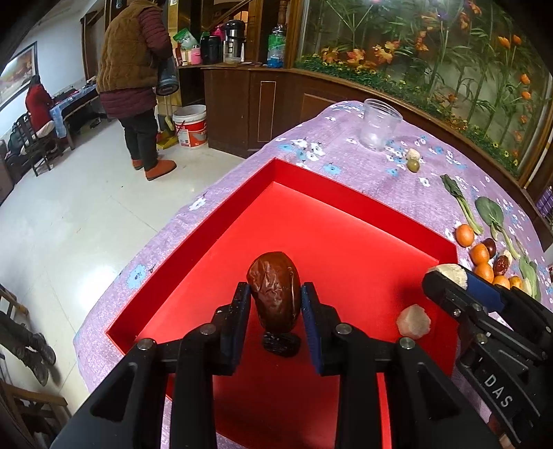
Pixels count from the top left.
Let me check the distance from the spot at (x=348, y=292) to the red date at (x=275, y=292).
0.088 metres
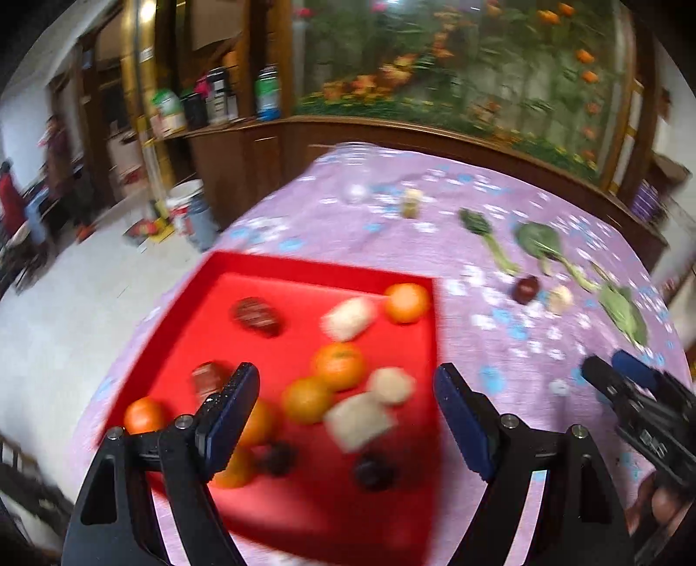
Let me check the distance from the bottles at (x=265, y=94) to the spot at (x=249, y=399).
1.509 metres
